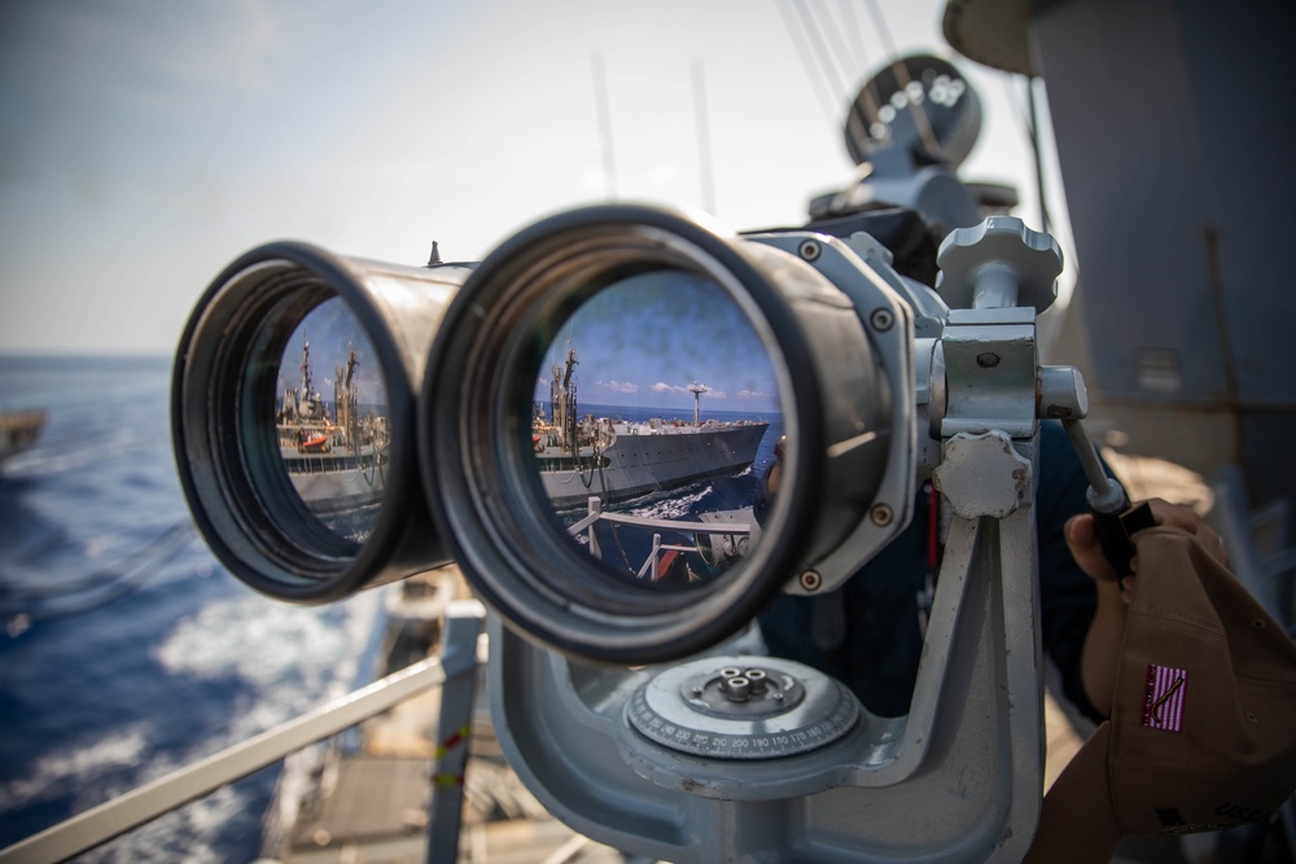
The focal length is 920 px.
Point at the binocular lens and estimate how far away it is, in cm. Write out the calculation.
Location: (621, 432)
Edge pixels: (613, 661), (633, 206)
Apparent size = sqrt((633 - 613)^2 + (661 - 206)^2) = 455 px
Physical size: about 18.3 cm
Distance from the camera = focal length * physical size / apparent size = 920 * 18.3 / 455 = 37.0 cm
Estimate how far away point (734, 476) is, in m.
0.375
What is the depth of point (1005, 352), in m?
0.430
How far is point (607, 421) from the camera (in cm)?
39.2
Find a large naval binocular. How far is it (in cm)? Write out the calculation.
Location: (600, 413)
Edge pixels: (179, 446), (1073, 381)
Apparent size = sqrt((1073 - 179)^2 + (446 - 381)^2) = 896 px
Physical size: about 36.9 cm
Distance from the camera = focal length * physical size / apparent size = 920 * 36.9 / 896 = 37.9 cm
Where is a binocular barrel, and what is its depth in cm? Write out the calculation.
Location: (309, 419)
Edge pixels: (306, 600), (311, 248)
Apparent size = sqrt((311 - 306)^2 + (600 - 248)^2) = 352 px
Physical size: about 16.2 cm
Distance from the camera = focal length * physical size / apparent size = 920 * 16.2 / 352 = 42.3 cm
